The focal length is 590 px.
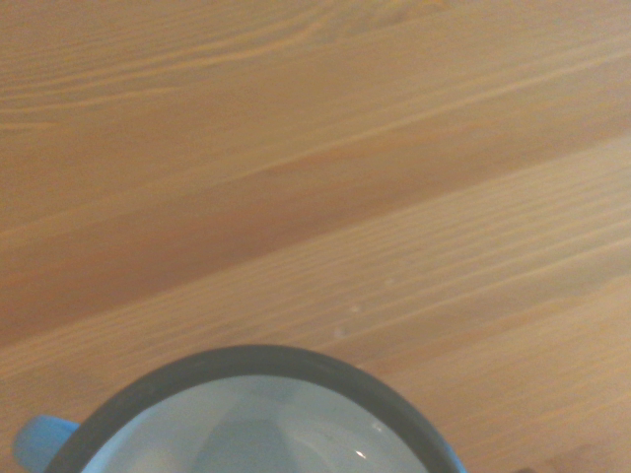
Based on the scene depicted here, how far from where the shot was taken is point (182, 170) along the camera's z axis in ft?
0.769

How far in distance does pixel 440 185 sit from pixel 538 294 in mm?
55

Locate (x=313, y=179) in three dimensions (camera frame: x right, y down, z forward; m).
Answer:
(0.000, -0.025, 0.235)

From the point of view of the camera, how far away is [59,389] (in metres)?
0.210

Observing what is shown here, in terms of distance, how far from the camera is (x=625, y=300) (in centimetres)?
22.3

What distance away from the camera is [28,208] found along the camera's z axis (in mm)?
229

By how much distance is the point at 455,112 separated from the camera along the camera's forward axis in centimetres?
24.4

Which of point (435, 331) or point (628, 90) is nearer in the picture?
point (435, 331)

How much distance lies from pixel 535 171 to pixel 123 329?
0.168 metres

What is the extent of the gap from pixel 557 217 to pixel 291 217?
0.103 m

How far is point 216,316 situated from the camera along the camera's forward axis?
21.8 cm

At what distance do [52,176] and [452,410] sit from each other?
17.3cm

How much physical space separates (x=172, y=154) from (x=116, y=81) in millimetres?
40

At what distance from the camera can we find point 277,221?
22.9cm

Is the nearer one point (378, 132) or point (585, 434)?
point (585, 434)

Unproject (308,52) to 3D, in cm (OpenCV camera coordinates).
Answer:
(-0.2, -8.0, 25.1)

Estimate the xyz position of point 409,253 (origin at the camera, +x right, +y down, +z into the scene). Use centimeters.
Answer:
(3.7, 0.4, 22.7)

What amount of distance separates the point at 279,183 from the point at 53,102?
0.097 metres

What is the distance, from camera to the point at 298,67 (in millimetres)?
249

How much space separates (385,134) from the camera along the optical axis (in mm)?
241
